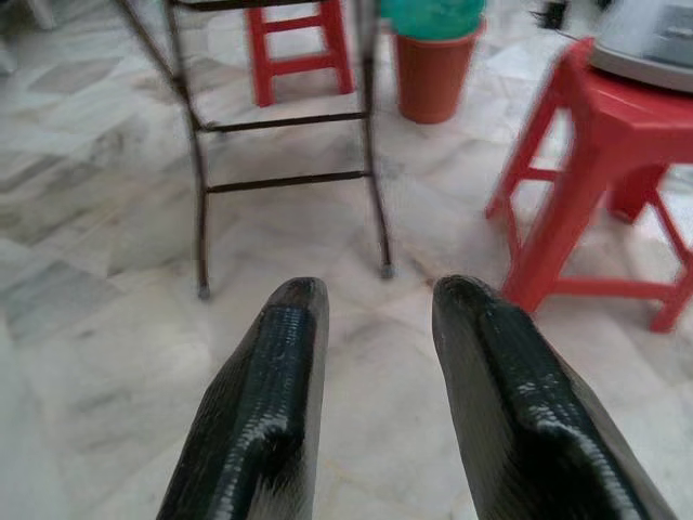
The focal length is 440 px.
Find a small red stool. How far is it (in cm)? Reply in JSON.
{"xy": [633, 127], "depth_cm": 58.1}
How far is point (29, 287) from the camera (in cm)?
103.0
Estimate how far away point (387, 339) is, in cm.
89.2
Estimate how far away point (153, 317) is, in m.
0.955
